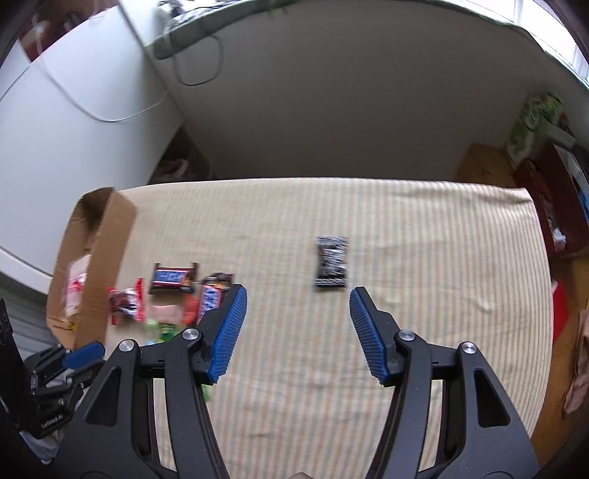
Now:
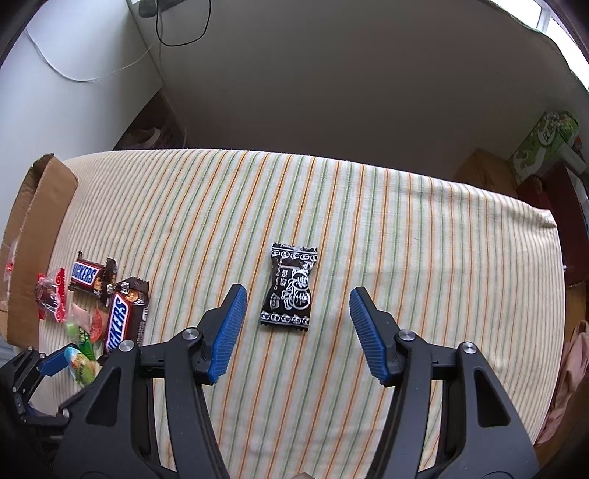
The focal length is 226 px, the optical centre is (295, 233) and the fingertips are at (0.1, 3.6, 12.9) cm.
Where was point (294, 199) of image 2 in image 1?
[327, 208]
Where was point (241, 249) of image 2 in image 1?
[297, 243]
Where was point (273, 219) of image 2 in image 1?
[315, 222]
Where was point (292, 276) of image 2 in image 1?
[333, 254]
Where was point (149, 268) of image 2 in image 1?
[229, 265]
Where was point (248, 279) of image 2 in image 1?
[304, 261]
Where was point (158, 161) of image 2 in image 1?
[217, 190]
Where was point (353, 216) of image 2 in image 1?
[365, 214]
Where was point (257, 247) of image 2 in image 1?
[307, 241]
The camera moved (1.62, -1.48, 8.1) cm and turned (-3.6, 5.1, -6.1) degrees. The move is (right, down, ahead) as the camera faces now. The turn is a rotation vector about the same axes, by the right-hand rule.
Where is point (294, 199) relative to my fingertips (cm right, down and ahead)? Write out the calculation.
In image 1: (327, 208)
Lens distortion: small
With the camera's turn undone = (327, 208) rotated by (3.6, -5.1, 6.1) degrees = (310, 196)
Parallax in x = 310 − 294 = 16 px
Pixels from centre = 310 − 295 = 15 px
Depth = (focal length × move right − pixels from centre × move ahead) ÷ parallax = (226 × 1.62 − 15 × 8.1) ÷ 16 = (366.12 − 121.5) ÷ 16 = 244.62 ÷ 16 = 15.3 cm
Right of the camera = (x − centre x) × depth ÷ focal length = (294 − 295) × 15.3 ÷ 226 = -0.1 cm
Down from the camera = (y − centre y) × depth ÷ focal length = (199 − 233) × 15.3 ÷ 226 = -2.3 cm
From the fingertips = (right, down, depth) − fingertips = (-0.1, -2.3, 15.3) − (0.1, 3.6, 12.9) = (-0.2, -5.9, 2.4) cm
Between the fingers? no
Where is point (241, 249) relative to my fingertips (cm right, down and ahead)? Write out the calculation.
In image 1: (297, 243)
Lens distortion: small
With the camera's turn undone = (297, 243) rotated by (3.6, -5.1, 6.1) degrees = (277, 228)
Parallax in x = 277 − 241 = 36 px
Pixels from centre = 277 − 295 = -18 px
Depth = (focal length × move right − pixels from centre × move ahead) ÷ parallax = (226 × 1.62 − (-18) × 8.1) ÷ 36 = (366.12 − (-145.8)) ÷ 36 = 511.92 ÷ 36 = 14.2 cm
Right of the camera = (x − centre x) × depth ÷ focal length = (241 − 295) × 14.2 ÷ 226 = -3.4 cm
Down from the camera = (y − centre y) × depth ÷ focal length = (249 − 233) × 14.2 ÷ 226 = 1.0 cm
From the fingertips = (right, down, depth) − fingertips = (-3.4, 1.0, 14.2) − (0.1, 3.6, 12.9) = (-3.5, -2.6, 1.3) cm
Between the fingers? no
